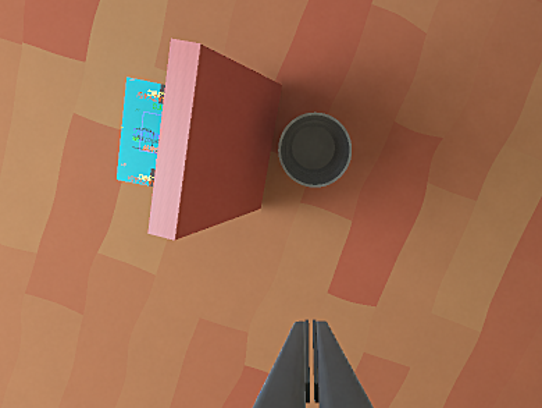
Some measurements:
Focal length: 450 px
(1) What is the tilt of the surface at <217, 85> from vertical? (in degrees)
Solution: 14
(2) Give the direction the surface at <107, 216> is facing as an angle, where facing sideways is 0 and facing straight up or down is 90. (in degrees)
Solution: 90
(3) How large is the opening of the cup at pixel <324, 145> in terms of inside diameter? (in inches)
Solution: 2.2
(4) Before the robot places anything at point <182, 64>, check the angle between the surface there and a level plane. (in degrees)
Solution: 14
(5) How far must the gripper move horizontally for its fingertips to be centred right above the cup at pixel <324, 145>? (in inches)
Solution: 1.3
